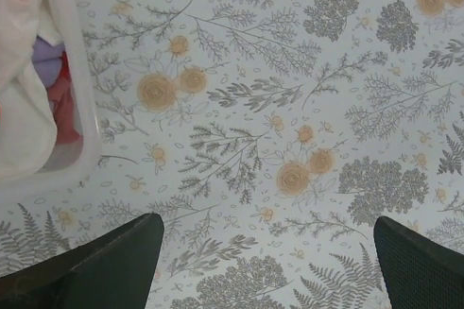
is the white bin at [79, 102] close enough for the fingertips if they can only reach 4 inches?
No

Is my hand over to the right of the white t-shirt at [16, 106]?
Yes

